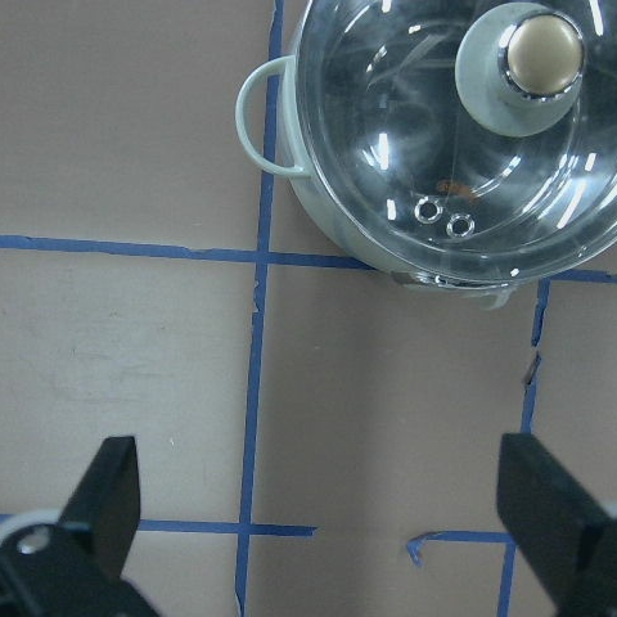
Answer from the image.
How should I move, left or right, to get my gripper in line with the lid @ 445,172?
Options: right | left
right
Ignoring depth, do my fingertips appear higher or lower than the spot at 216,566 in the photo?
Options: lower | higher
higher
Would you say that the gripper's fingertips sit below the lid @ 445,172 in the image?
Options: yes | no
yes
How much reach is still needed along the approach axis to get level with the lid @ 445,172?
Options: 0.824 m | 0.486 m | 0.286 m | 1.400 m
0.286 m
